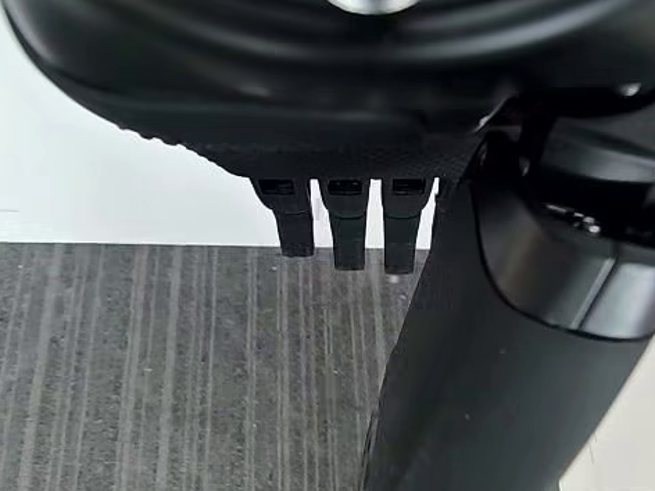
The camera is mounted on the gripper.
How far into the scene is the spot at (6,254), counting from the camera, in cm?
59.2 centimeters

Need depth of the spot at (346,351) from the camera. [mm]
604 millimeters

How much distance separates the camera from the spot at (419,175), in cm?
9.7 centimeters

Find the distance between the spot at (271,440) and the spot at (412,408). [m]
0.536 meters

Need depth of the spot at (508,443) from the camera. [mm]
69 millimeters

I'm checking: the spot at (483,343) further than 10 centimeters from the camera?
no

